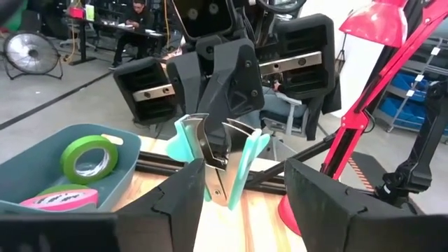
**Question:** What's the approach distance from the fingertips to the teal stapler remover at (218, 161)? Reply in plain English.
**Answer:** Along the tool axis, the teal stapler remover at (218, 161) sits beyond the tool tip by 0.018m.

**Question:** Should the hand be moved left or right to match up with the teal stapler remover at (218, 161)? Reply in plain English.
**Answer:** From the hand's current position, the teal stapler remover at (218, 161) is to the left.

